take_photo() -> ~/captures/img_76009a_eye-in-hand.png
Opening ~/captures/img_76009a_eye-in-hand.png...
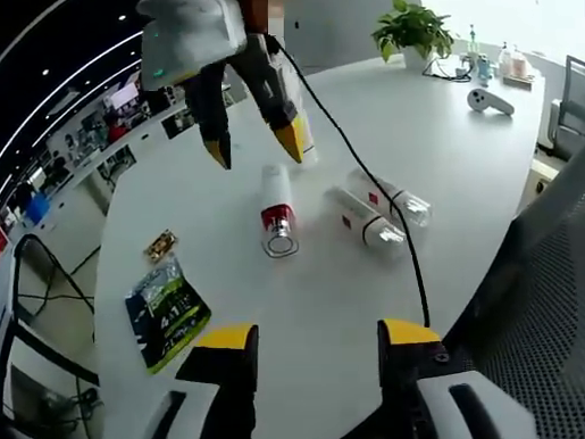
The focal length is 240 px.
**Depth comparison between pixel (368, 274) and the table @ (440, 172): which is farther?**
The table @ (440, 172).

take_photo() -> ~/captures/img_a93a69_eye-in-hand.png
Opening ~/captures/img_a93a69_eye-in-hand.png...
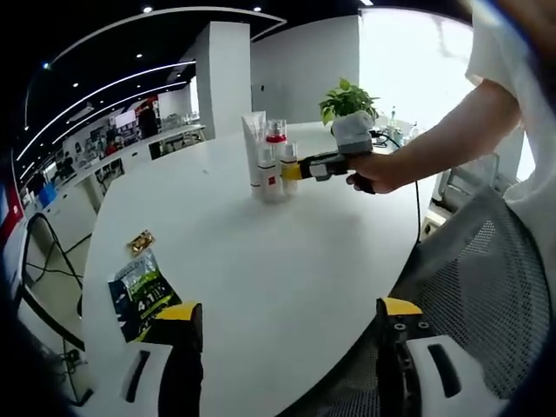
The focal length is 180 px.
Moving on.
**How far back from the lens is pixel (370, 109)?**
873 mm.

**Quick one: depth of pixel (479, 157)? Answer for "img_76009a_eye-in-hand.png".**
301 mm.

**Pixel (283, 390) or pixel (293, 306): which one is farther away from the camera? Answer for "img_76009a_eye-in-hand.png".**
Pixel (293, 306).

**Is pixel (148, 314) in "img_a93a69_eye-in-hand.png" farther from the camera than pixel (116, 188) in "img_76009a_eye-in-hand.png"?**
No.

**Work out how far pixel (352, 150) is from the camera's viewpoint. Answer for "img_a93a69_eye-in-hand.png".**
287 mm.

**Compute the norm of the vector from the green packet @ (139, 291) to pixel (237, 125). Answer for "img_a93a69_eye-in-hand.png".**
2907 mm.

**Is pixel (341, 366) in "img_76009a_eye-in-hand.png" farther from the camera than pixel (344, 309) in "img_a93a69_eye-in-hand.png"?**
No.

